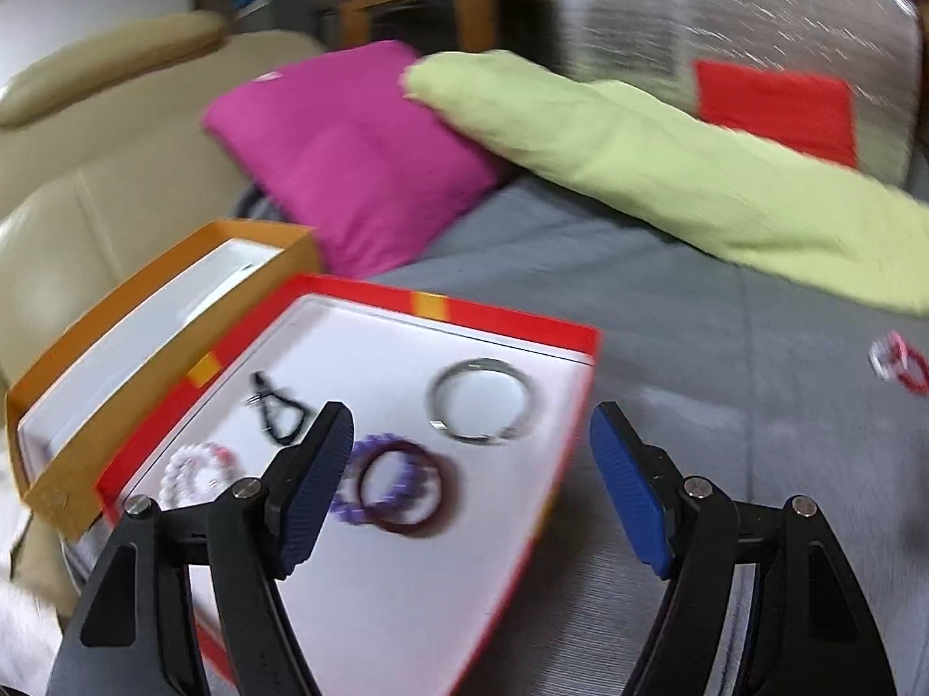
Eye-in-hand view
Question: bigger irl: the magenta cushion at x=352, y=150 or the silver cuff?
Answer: magenta cushion

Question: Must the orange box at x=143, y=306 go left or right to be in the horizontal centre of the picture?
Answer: right

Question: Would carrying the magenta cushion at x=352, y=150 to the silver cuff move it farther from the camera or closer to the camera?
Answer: closer

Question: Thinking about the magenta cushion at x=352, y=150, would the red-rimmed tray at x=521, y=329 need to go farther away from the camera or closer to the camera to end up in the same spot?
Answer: farther

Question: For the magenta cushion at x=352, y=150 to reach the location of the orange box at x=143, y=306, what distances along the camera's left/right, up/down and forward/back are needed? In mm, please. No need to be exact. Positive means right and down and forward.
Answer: -211, 171, -86

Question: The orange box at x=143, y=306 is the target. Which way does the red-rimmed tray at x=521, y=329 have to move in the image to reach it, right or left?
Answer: left

